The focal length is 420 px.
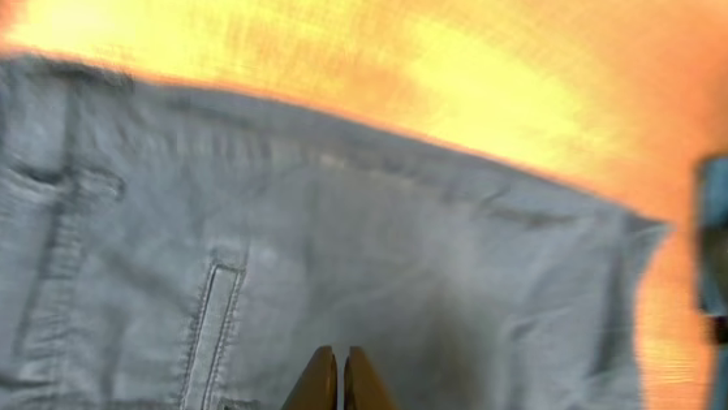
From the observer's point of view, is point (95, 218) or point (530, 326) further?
point (530, 326)

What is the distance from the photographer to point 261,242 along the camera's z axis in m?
0.209

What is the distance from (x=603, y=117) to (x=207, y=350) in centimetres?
36.2

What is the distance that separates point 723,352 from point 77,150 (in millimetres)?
644

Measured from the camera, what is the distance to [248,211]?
208 millimetres

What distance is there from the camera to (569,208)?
0.354 meters

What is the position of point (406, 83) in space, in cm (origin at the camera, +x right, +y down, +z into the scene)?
(2.7, -7.7, 27.2)

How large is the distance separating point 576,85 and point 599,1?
78mm

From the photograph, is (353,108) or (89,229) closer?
(89,229)

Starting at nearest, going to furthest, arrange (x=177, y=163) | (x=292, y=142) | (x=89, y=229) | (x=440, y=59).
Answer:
(x=89, y=229) < (x=177, y=163) < (x=292, y=142) < (x=440, y=59)

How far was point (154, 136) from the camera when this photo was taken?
188mm

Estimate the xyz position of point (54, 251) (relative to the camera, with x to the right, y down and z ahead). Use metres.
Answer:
(-0.124, 0.019, 0.162)

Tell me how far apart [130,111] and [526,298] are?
29.5 cm

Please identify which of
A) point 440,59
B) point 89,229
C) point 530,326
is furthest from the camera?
point 530,326

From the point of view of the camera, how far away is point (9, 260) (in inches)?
6.08

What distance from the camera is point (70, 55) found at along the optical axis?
183 millimetres

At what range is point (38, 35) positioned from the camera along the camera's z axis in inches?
6.99

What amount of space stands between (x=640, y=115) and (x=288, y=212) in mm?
356

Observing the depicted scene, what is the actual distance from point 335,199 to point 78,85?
13.1 cm

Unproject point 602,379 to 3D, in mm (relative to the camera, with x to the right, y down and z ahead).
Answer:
(213, 157, 381)

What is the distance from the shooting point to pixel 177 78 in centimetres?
20.6

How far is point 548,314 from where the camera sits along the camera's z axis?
1.126ft

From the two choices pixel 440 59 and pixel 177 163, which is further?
pixel 440 59
